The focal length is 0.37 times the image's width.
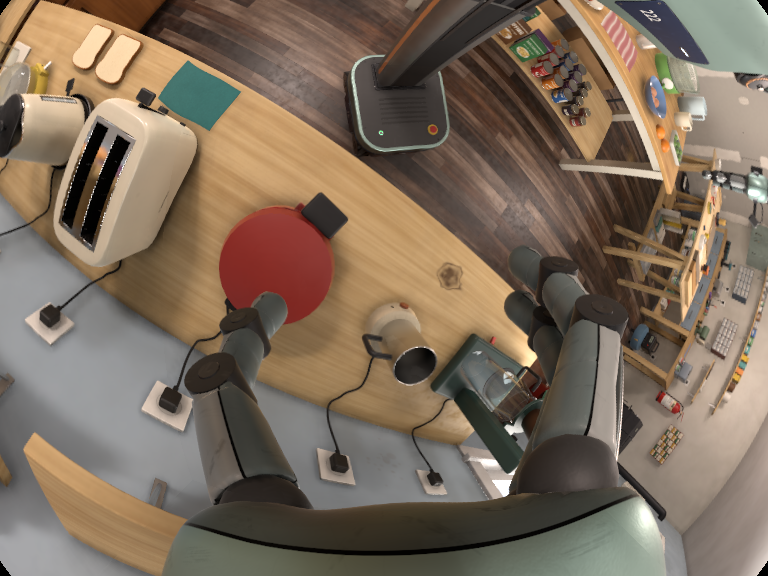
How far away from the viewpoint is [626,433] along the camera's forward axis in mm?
1984

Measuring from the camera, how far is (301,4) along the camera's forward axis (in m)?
0.903

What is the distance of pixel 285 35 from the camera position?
37.89 inches

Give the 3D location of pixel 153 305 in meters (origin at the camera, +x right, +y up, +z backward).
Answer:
(-0.519, -0.039, -0.491)

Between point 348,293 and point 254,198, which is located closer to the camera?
point 254,198

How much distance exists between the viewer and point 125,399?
1.019ft

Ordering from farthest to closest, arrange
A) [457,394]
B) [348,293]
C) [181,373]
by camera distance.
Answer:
1. [457,394]
2. [348,293]
3. [181,373]

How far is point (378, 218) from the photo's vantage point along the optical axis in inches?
22.47

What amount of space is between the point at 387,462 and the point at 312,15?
191.6cm

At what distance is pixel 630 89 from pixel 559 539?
1.431m

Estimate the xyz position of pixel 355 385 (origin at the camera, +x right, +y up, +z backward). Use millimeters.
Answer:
(-73, -251, -700)

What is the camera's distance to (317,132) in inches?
18.85

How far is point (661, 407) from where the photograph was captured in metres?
2.145

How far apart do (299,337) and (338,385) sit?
0.562ft

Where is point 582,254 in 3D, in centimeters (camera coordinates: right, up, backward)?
(165.1, 27.9, -195.3)

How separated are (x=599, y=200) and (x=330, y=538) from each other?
267.4 cm

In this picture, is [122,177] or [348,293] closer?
[122,177]

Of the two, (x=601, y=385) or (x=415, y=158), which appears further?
(x=415, y=158)

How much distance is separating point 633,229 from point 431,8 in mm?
2981

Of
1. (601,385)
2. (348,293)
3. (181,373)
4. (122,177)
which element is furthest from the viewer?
(348,293)

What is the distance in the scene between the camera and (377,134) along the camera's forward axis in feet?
3.467

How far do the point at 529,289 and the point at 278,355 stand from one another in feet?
6.015

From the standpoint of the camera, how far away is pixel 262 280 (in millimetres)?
435
